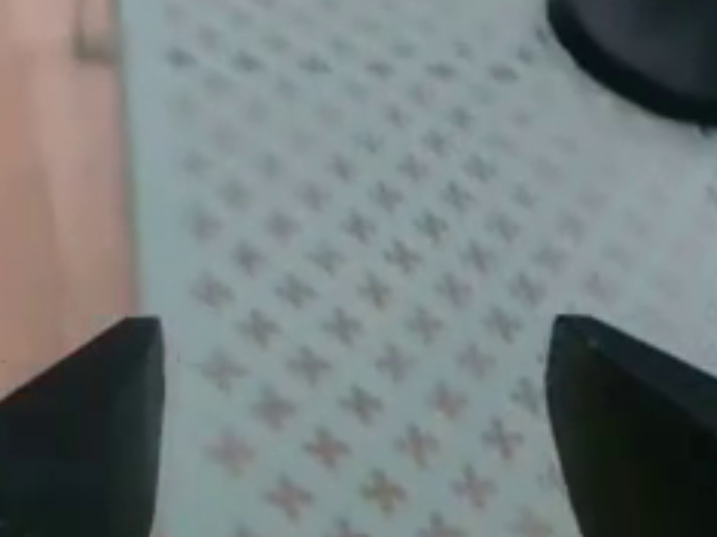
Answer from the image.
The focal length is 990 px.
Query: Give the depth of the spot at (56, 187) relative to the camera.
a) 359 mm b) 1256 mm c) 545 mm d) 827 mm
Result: a
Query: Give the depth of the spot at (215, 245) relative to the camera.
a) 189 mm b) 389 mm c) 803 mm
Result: a
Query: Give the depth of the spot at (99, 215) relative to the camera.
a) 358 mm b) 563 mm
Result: a
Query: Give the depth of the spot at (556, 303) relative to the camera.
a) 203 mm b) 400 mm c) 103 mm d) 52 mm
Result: a
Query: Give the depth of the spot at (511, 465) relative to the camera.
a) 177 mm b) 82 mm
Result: a
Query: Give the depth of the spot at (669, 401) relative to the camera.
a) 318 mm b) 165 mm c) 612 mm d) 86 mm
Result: d
